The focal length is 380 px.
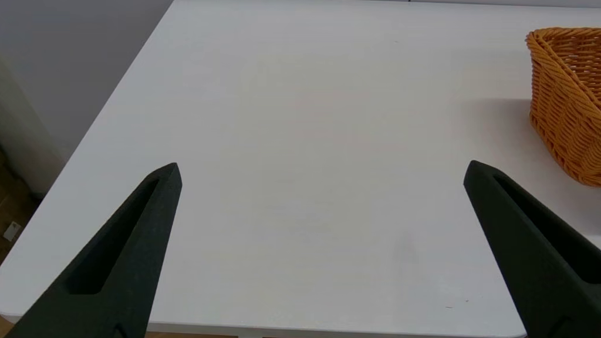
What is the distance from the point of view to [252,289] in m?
0.290

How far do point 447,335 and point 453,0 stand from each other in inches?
24.18

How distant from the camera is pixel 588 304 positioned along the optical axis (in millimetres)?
70

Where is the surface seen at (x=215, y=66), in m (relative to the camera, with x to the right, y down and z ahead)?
(-0.114, -0.137, 0.514)

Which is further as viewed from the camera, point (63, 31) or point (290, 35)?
point (63, 31)

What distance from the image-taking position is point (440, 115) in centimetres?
45.4

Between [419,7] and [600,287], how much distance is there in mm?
688

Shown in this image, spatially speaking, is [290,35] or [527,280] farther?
[290,35]

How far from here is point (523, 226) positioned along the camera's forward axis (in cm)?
9.2

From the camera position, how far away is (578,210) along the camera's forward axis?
0.356m

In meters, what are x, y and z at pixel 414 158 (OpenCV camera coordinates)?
(0.120, -0.011, 0.401)

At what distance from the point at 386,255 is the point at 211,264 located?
0.145 meters

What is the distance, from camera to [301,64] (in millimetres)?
524

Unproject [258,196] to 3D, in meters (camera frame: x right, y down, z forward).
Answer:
(-0.040, 0.027, 0.357)

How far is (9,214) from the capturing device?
3.570 ft

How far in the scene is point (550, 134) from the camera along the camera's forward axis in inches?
15.94

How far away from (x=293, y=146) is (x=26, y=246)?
0.840 feet

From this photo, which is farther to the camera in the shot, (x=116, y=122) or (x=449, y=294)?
(x=116, y=122)

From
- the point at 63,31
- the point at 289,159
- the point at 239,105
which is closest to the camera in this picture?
the point at 289,159

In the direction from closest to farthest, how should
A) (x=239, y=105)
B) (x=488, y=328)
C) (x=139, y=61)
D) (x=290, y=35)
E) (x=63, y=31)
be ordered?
(x=488, y=328), (x=239, y=105), (x=139, y=61), (x=290, y=35), (x=63, y=31)

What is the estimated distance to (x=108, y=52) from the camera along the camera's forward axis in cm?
75.8

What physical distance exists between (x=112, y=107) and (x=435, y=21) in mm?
508

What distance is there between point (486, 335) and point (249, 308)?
176 millimetres
